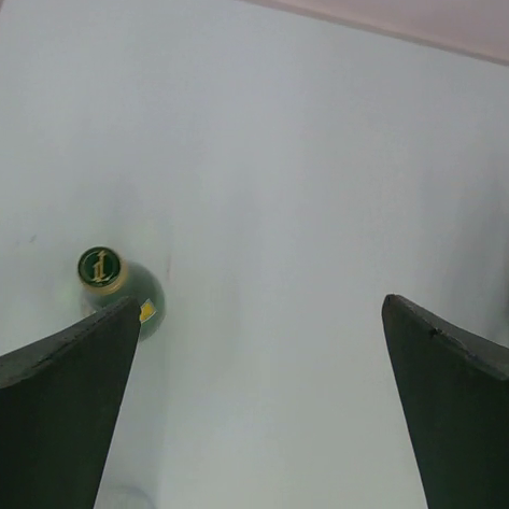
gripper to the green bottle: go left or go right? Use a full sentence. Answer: Measured against the claw, the green bottle lies left.
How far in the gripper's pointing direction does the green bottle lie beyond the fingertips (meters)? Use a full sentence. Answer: Only counting the approach direction, the green bottle is forward of the fingertip plane by 0.065 meters.
